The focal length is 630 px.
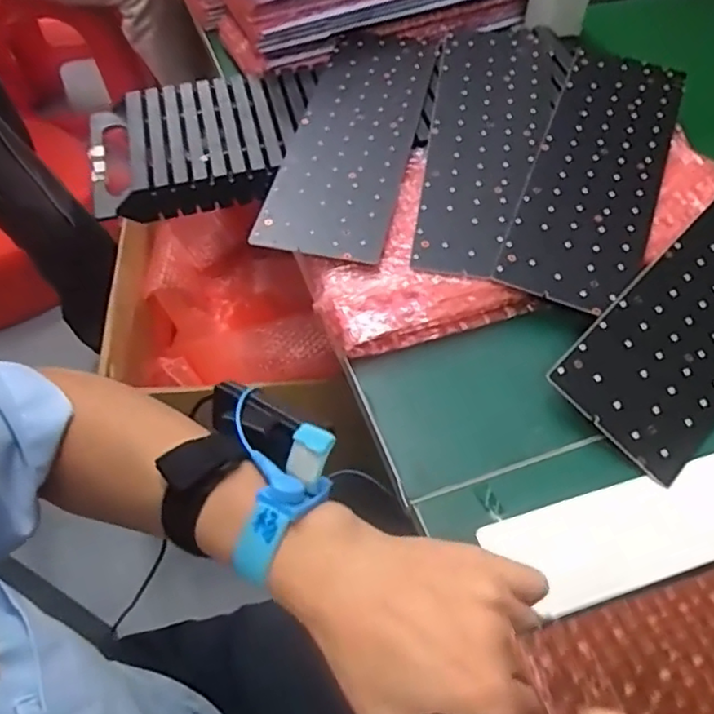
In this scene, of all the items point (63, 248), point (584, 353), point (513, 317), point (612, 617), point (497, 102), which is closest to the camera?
point (612, 617)

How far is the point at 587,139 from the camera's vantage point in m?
0.506

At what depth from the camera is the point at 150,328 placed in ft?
3.497

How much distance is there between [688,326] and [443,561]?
0.248 metres

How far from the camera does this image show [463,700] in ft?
0.850

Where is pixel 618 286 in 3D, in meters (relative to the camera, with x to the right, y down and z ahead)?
(0.177, -0.048, 0.433)

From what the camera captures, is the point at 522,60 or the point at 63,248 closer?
the point at 522,60

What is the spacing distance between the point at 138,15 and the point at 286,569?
145.9cm

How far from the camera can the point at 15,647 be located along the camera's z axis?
0.780 ft

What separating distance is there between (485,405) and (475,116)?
256 mm

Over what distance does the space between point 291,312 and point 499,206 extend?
22.70 inches

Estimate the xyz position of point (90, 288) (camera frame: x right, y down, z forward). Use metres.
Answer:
(-0.516, -0.133, 1.211)

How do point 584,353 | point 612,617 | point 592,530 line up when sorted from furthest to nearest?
1. point 584,353
2. point 592,530
3. point 612,617

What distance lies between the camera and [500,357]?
430mm

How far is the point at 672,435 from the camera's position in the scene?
0.384 meters

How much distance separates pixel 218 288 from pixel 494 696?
1.006 m

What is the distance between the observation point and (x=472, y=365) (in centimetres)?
42.7

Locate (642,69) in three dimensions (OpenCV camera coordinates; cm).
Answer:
(24.4, -24.5, 55.2)

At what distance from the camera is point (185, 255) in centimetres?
116.1

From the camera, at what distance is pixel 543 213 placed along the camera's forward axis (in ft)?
1.527

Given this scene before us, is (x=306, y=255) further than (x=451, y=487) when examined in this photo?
Yes

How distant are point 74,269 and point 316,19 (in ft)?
2.524

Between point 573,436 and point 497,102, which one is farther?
point 497,102
